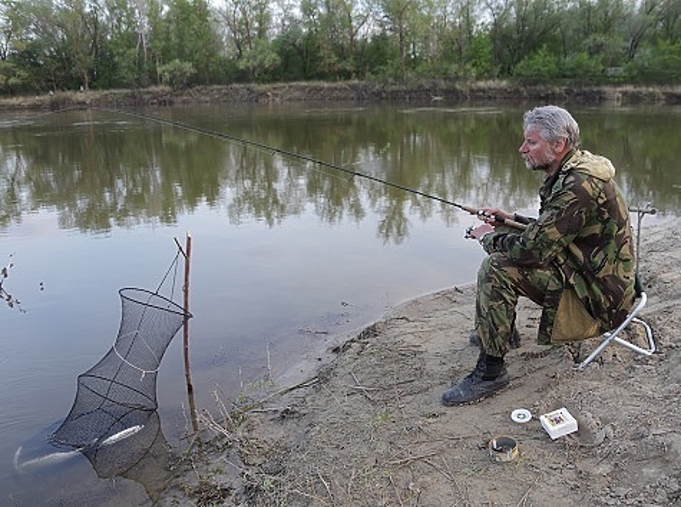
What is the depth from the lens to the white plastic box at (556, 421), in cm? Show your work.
Edges: (543, 429), (574, 417)
True span across the line of sight: about 17.2 cm
Span in pixels = sqrt((574 - 543)^2 + (429 - 417)^2) = 33 px
Focal length: about 610 px
Distance = focal length * true span / span in pixels = 610 * 17.2 / 33 = 317.9 cm
